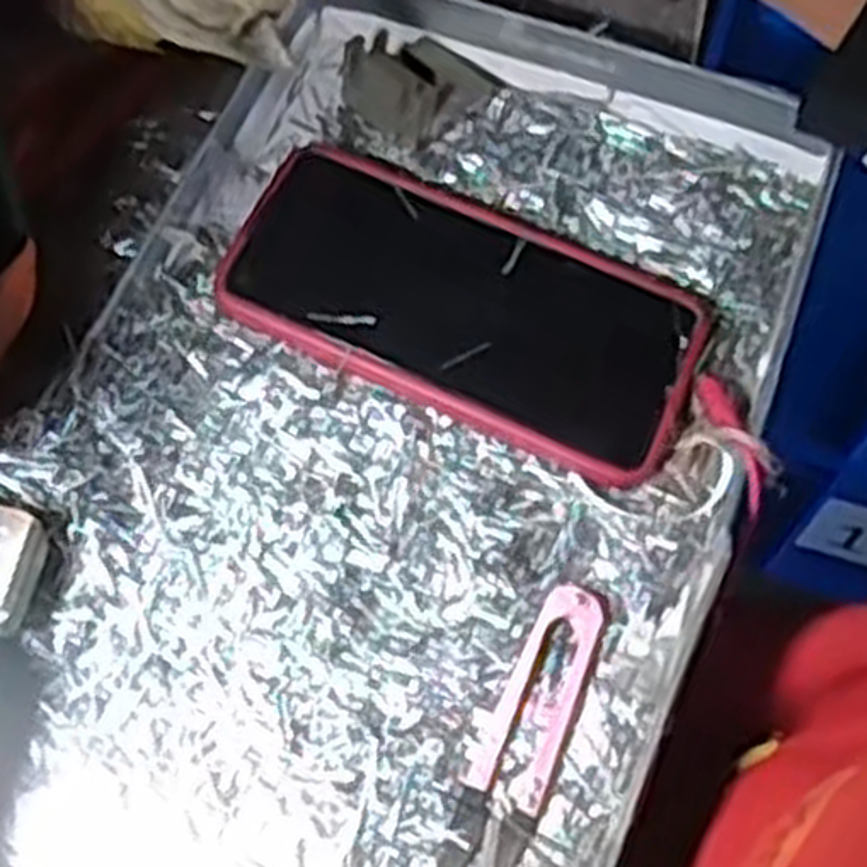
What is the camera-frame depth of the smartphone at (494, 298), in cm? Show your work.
Edges: (249, 213), (686, 408)
Real size across the line of sight ≈ 16.5 cm
Size in the image = √((686 - 249)² + (408 - 213)²) = 479 px
Focal length ≈ 1340 px
Distance from the camera = focal length · real size / size in the image = 1340 · 16.5 / 479 = 46.2 cm
